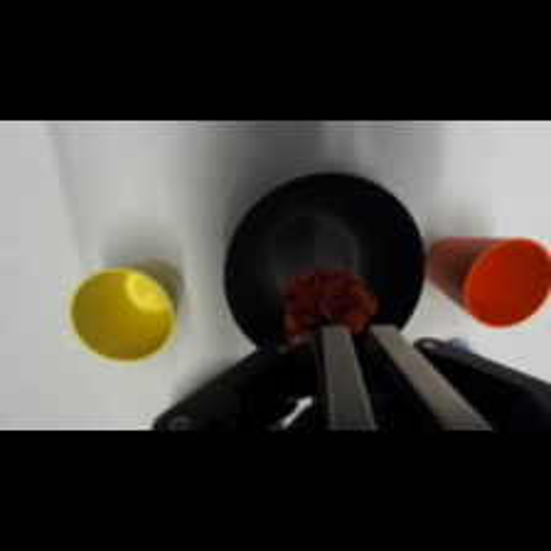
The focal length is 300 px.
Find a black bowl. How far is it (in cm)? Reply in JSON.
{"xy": [350, 222], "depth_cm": 29.6}
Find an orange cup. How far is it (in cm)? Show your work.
Position in the image: (503, 284)
Opposite edges: (489, 239), (489, 325)
Apparent size = 325 − 239 = 86 px
Actual size ≈ 7.9 cm
Distance from the camera = focal length × actual size ÷ apparent size = 300 × 7.9 ÷ 86 = 27.6 cm
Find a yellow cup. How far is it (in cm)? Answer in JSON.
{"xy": [126, 313], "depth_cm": 29.2}
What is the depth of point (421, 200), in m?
0.307
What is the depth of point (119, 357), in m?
0.243
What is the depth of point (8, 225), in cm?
28.2
